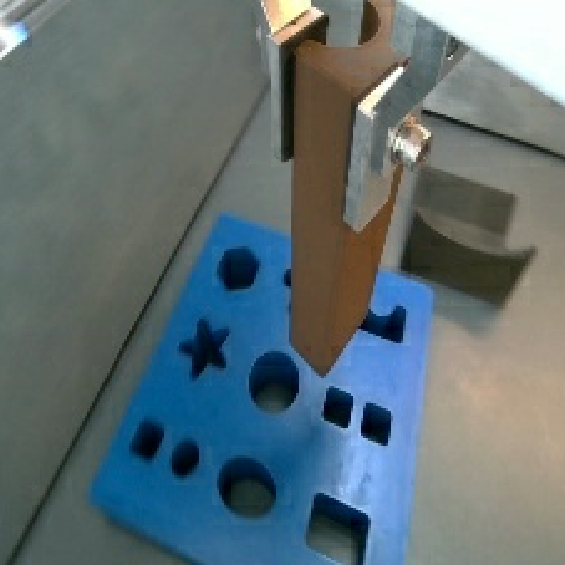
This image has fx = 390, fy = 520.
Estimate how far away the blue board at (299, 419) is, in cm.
31.2
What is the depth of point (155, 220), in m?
0.428
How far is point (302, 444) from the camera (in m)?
0.305
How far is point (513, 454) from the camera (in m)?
0.355
